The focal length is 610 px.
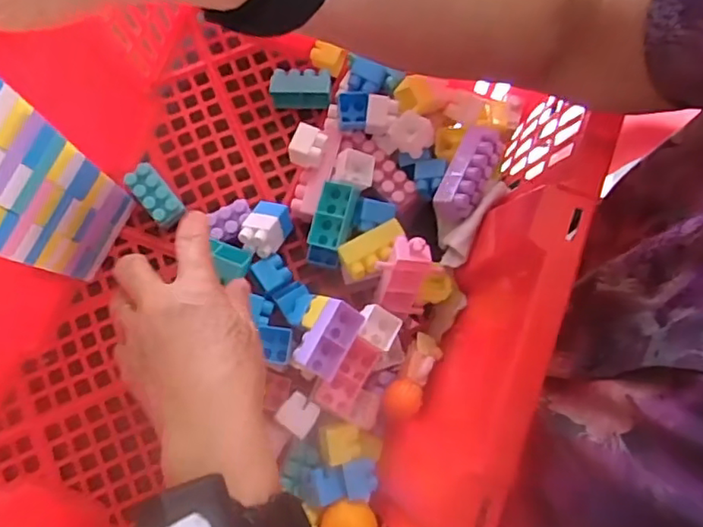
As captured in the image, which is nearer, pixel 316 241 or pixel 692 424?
pixel 692 424

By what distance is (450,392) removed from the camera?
1.306ft

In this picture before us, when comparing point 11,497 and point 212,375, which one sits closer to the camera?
point 212,375

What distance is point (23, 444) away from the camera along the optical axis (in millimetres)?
434

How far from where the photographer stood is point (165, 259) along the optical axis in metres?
0.461

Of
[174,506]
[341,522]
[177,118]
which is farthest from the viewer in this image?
[177,118]

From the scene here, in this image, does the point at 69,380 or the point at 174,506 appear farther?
the point at 69,380

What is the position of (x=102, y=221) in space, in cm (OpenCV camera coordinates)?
(-17.2, -2.9, 41.9)

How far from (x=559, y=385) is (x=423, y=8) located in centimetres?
20.8

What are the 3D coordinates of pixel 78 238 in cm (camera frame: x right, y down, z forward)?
(-17.9, -1.6, 39.8)

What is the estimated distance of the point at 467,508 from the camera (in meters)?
0.293

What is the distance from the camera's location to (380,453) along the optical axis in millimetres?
413

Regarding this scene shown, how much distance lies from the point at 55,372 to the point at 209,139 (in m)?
0.208

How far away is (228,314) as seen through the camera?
1.084ft

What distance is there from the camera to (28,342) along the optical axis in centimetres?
44.2

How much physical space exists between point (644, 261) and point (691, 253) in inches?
0.91

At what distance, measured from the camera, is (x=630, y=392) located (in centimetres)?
27.2

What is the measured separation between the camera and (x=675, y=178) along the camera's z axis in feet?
1.029

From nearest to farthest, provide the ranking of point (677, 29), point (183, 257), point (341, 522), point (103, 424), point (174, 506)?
point (174, 506) < point (677, 29) < point (183, 257) < point (341, 522) < point (103, 424)

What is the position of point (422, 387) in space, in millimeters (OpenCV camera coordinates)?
(48, 84, 408)

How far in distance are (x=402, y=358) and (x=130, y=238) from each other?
225 mm

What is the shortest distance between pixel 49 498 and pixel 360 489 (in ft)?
0.722

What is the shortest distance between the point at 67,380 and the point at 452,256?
0.950ft
